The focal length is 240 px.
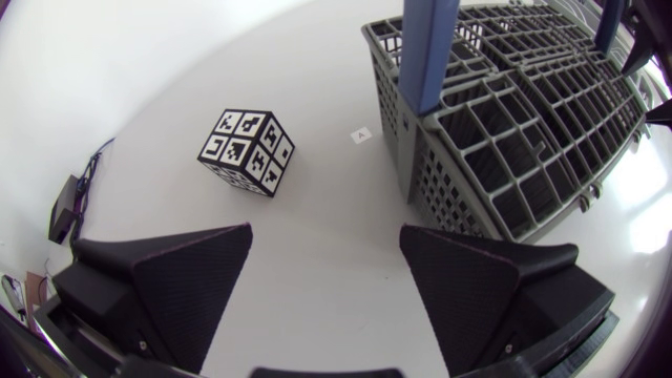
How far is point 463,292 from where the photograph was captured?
6.0 centimetres

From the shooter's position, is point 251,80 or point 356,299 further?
point 251,80

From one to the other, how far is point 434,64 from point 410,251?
83mm

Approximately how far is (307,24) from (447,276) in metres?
0.44

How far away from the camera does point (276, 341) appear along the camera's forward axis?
165 millimetres

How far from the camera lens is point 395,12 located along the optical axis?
0.34 meters

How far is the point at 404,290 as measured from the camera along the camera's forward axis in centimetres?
16.3

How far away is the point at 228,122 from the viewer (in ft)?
0.69

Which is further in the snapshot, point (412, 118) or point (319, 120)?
point (319, 120)

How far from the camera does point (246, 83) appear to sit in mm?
332

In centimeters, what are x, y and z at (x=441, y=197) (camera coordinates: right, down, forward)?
(6.2, 1.4, 11.6)

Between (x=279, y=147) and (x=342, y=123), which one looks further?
(x=342, y=123)

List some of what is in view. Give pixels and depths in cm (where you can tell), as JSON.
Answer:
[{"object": "basket", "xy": [504, 127]}, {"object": "cube", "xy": [247, 152], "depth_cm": 18.6}]

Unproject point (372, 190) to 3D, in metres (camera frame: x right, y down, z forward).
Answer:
(0.041, 0.017, 0.207)

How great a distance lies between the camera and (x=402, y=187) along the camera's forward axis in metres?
0.18

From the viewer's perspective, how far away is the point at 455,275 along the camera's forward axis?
2.59 inches

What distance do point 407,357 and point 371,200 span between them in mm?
141

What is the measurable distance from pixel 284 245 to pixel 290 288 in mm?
40
